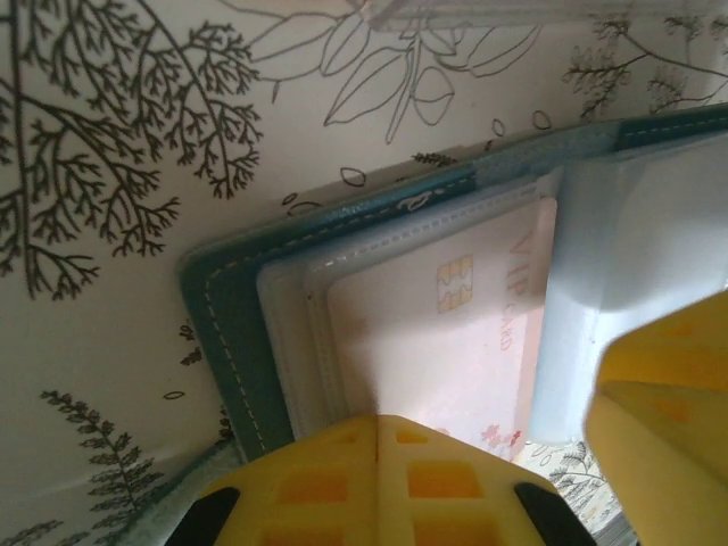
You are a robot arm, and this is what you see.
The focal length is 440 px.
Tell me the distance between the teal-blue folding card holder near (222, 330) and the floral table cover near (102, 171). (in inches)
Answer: Between the teal-blue folding card holder near (222, 330) and the floral table cover near (102, 171), the distance is 1.2 in.
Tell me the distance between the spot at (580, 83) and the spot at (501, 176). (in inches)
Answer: Between the spot at (580, 83) and the spot at (501, 176), the distance is 1.2 in.
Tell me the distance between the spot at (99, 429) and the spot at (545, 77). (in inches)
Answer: Between the spot at (99, 429) and the spot at (545, 77), the distance is 4.2 in.
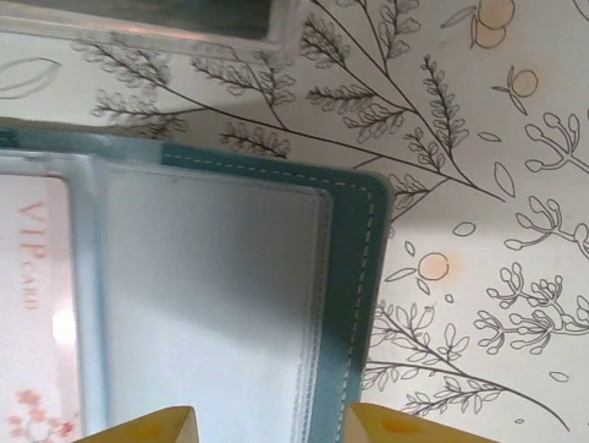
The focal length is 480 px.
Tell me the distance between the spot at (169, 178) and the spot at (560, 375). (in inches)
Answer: Between the spot at (169, 178) and the spot at (560, 375), the distance is 5.4 in.
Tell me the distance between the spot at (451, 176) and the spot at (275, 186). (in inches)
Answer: Between the spot at (451, 176) and the spot at (275, 186), the distance is 2.4 in.
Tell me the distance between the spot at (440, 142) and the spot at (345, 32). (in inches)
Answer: Between the spot at (440, 142) and the spot at (345, 32), the distance is 1.5 in.
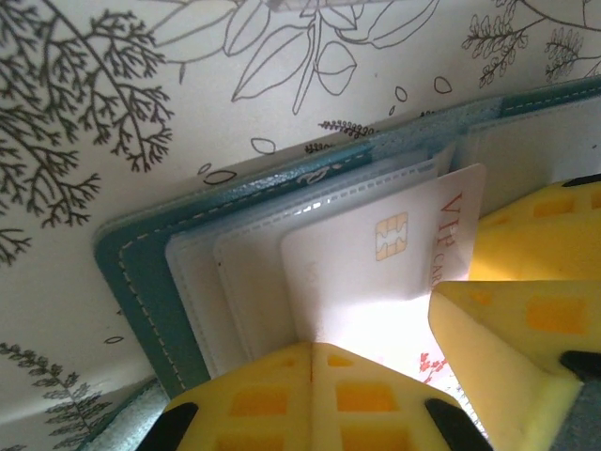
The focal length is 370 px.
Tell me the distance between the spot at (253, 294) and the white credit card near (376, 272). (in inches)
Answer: Between the spot at (253, 294) and the white credit card near (376, 272), the distance is 1.3 in.
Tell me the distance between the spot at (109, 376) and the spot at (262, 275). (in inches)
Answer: Between the spot at (109, 376) and the spot at (262, 275), the distance is 1.5 in.
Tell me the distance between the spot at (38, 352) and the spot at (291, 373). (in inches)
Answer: Between the spot at (38, 352) and the spot at (291, 373), the distance is 1.9 in.
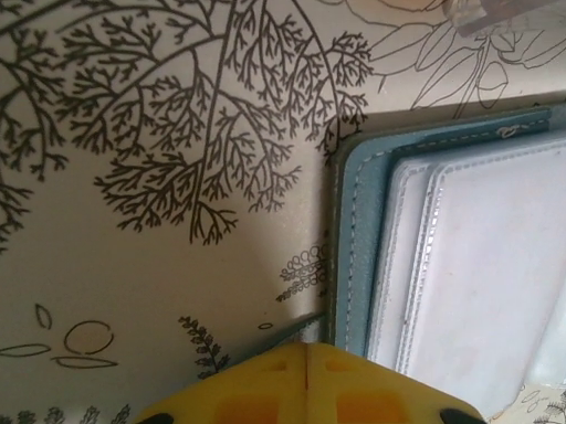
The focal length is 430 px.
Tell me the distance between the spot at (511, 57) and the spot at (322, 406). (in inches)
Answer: Between the spot at (511, 57) and the spot at (322, 406), the distance is 3.1 in.
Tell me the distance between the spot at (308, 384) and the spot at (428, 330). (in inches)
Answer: Between the spot at (308, 384) and the spot at (428, 330), the distance is 1.6 in.
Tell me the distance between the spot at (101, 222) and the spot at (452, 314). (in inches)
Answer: Between the spot at (101, 222) and the spot at (452, 314), the distance is 3.2 in.
